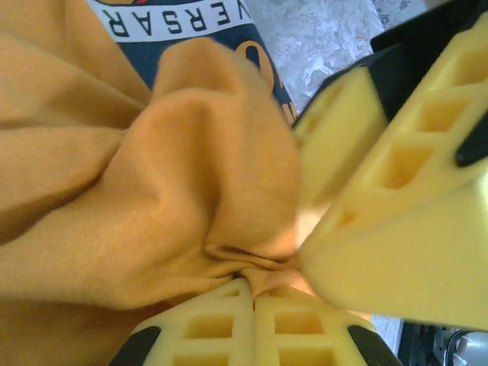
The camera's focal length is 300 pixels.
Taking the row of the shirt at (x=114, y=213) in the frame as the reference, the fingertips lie below it.
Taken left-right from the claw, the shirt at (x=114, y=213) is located 3.4 cm to the left.
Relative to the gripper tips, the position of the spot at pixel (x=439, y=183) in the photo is higher.
